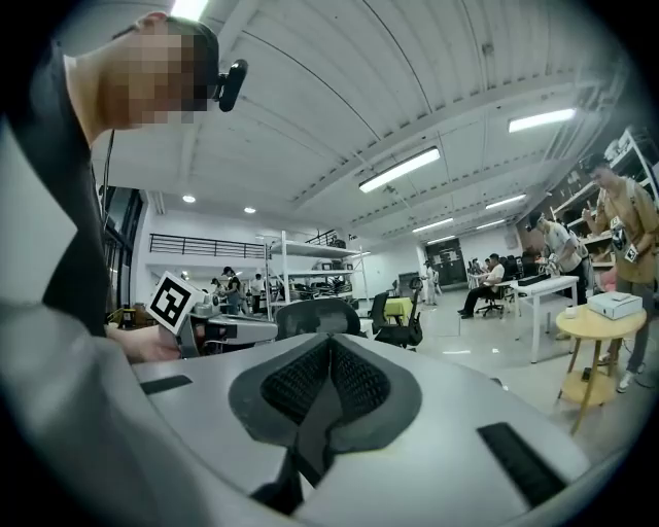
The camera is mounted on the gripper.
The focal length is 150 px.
How far is the point at x=254, y=162 from me, looking through this camera?
(1) 1.02 meters
(2) 1.87 meters
(2) 1.87 meters
depth of the point at x=323, y=293
(1) 16.52 meters
(2) 8.94 meters
(3) 2.62 meters
(4) 4.84 meters
(3) 2.62 meters
For this image, is the point at x=460, y=191 less than 6.7 meters away from the camera?
(1) Yes
(2) No
(1) Yes
Distance from camera: which is greater, the point at x=239, y=159 or the point at x=355, y=184?
(1) the point at x=355, y=184
(2) the point at x=239, y=159
(1) the point at x=355, y=184
